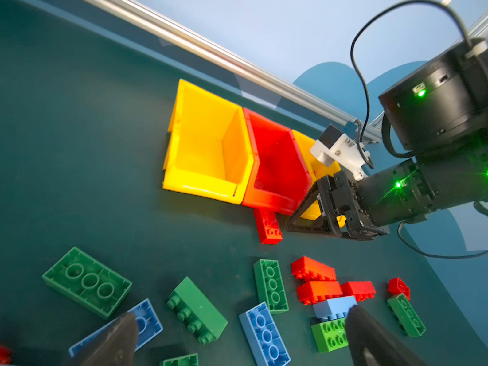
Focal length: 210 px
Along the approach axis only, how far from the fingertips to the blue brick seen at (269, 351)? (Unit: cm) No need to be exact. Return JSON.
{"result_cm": 8}

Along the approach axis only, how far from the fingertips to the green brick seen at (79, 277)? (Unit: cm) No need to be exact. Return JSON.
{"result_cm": 8}

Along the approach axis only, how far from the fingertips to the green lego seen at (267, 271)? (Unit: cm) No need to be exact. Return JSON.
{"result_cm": 16}

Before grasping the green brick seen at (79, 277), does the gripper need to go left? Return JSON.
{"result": true}

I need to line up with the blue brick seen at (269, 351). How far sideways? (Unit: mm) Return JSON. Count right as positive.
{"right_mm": 39}

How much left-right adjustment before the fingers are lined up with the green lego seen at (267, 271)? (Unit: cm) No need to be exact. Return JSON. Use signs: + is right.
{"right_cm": 5}

